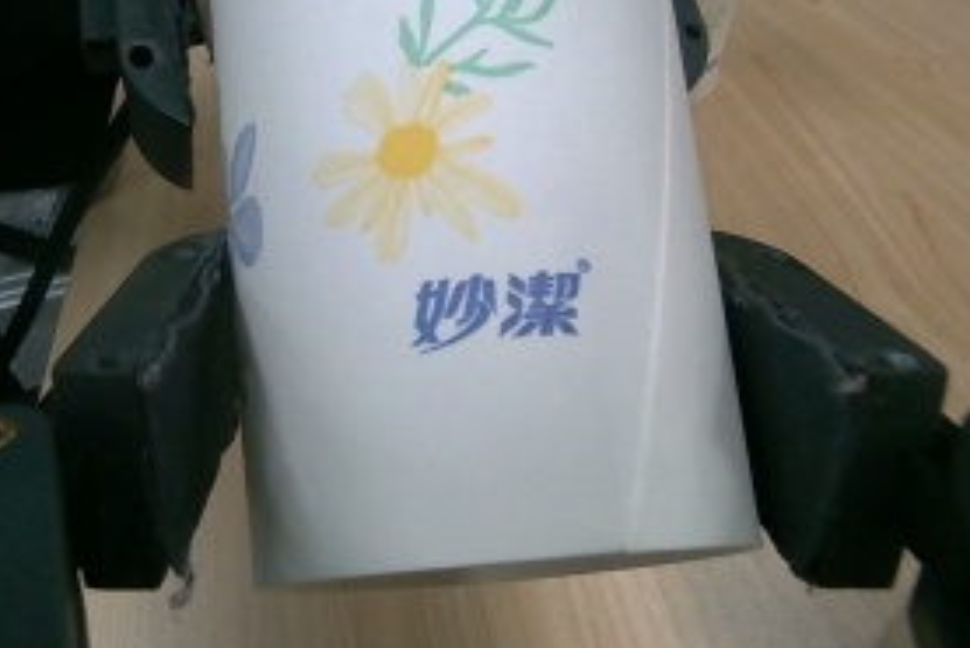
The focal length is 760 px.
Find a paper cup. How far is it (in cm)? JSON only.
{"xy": [495, 436], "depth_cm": 7.0}
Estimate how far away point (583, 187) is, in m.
0.076
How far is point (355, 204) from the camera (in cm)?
7.8
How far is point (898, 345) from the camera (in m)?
0.068
